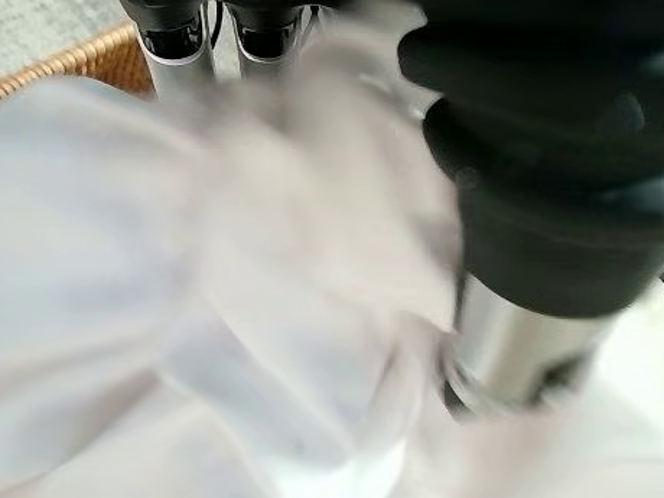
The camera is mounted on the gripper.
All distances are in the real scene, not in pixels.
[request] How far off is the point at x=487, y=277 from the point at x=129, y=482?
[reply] 99 millimetres
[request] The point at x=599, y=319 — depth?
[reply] 70 millimetres
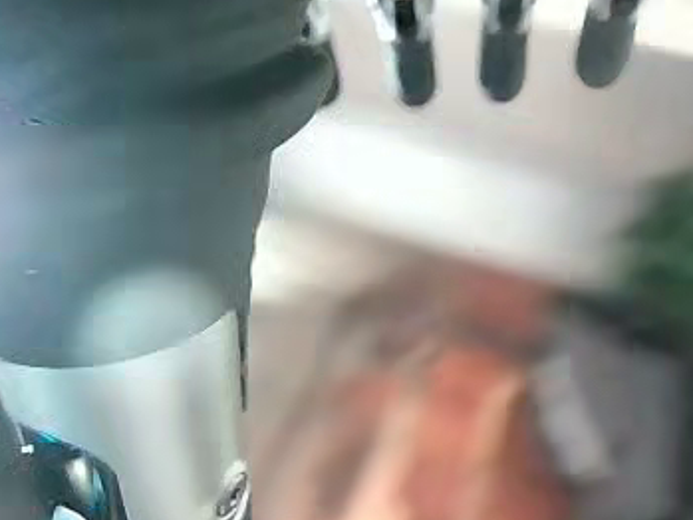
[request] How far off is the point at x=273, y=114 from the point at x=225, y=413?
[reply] 40 millimetres
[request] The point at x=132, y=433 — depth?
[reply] 74 millimetres
